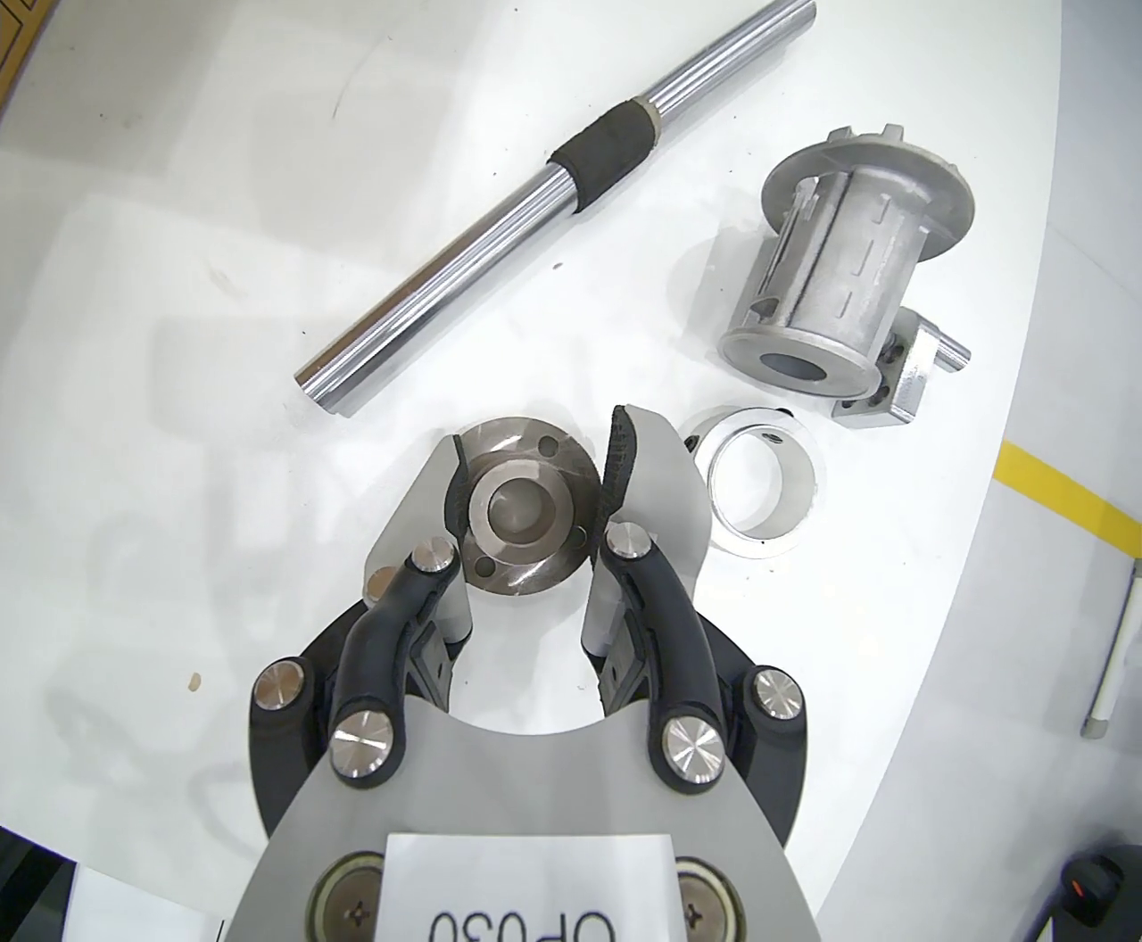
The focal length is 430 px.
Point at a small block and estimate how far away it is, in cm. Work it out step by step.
Location: (903, 384)
Opposite edges: (872, 427), (939, 328)
Size in pixels = √((939 - 872)² + (427 - 328)²) = 120 px
Actual size ≈ 3.9 cm
Distance from the camera = focal length × actual size / size in pixels = 430 × 3.9 / 120 = 14.0 cm
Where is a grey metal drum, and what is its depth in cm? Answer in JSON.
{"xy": [837, 285], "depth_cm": 10.8}
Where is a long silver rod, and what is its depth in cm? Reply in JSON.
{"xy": [554, 204], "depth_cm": 12.8}
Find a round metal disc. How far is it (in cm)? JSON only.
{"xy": [525, 506], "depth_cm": 10.6}
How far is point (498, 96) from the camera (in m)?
0.138
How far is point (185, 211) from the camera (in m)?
0.125
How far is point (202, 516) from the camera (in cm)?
12.7
